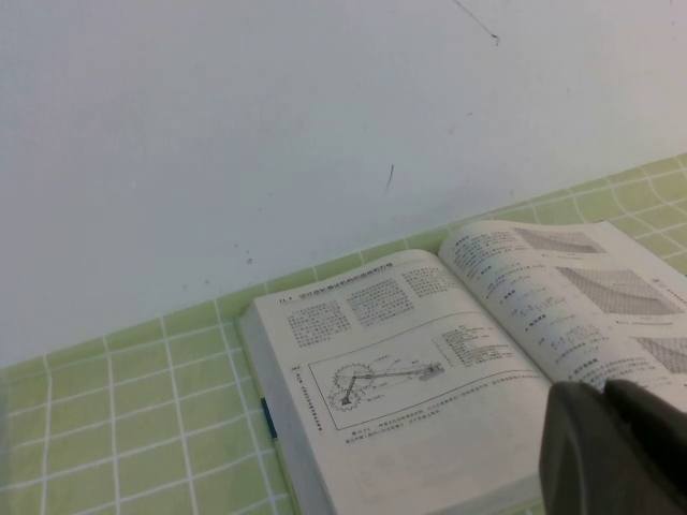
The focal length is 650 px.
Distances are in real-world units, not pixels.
1. Say how far the point at (486, 119) is from the point at (164, 480). Round it. Tell me briefly.
roughly 43 cm
2. Tell me the distance from the camera to the point at (220, 446). Round it. Tell me briefly.
48 cm from the camera.
3. The point at (560, 465) further away than the point at (170, 285)?
no
